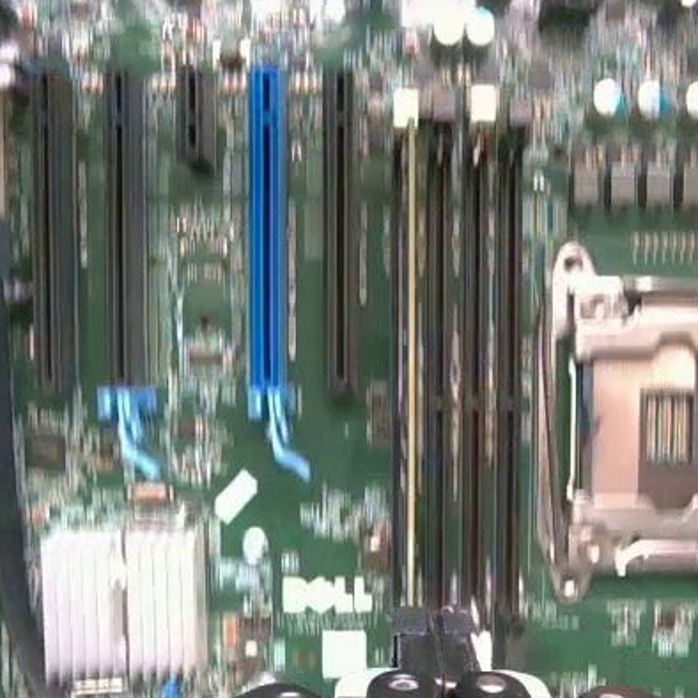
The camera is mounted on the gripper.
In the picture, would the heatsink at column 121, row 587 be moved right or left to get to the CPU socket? right
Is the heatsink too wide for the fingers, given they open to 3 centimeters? yes
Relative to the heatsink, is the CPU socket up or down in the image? up
